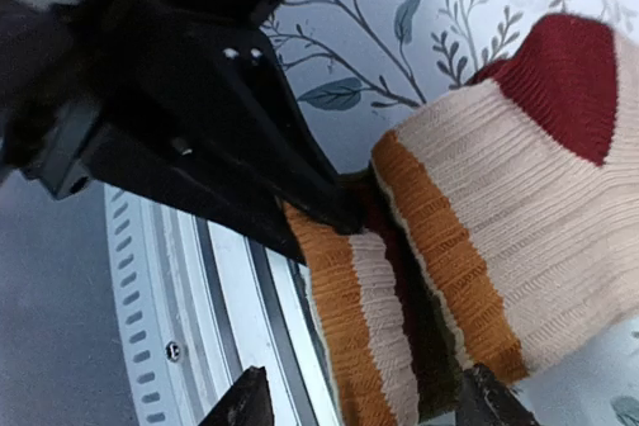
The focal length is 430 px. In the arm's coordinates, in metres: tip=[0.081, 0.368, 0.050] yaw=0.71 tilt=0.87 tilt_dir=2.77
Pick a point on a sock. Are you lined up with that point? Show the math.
Sock: pixel (578, 187)
Where the gripper would land if it went straight down: (383, 378)
Error right in the picture ≈ 0.052 m
Error up in the picture ≈ 0.047 m
Picture right, in the arm's axes = (cos(yaw), sin(yaw)) = (cos(0.71), sin(0.71)) = (0.758, 0.652)
Picture up, in the arm's axes = (-sin(yaw), cos(yaw)) = (-0.652, 0.758)
Move = error right * picture right + error up * picture up = 0.052 * (0.758, 0.652) + 0.047 * (-0.652, 0.758) = (0.009, 0.070) m
Goal = tip + move = (0.081, 0.368) + (0.009, 0.070) = (0.090, 0.438) m
Length of the move = sqrt(0.009^2 + 0.070^2) = 0.071 m
Lined up (within 0.02 m)? 0.071 >= 0.02, so no
